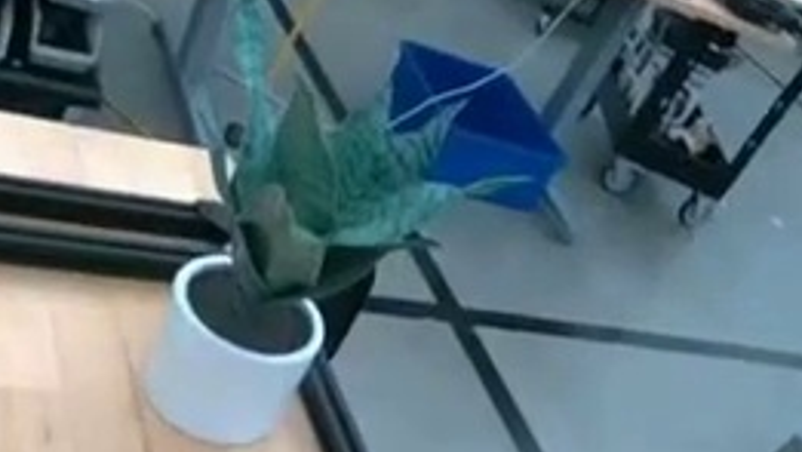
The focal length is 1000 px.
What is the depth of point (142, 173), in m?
0.765
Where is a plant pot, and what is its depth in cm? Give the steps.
Position in the image: (219, 385)
Edge pixels: (164, 322), (294, 393)
Size in the image = sqrt((294 - 164)^2 + (393 - 322)^2) = 148 px
Actual size: about 8.6 cm
Distance = focal length * actual size / size in the image = 1000 * 8.6 / 148 = 58.1 cm
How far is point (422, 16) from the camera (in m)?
3.889
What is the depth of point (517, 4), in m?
4.508
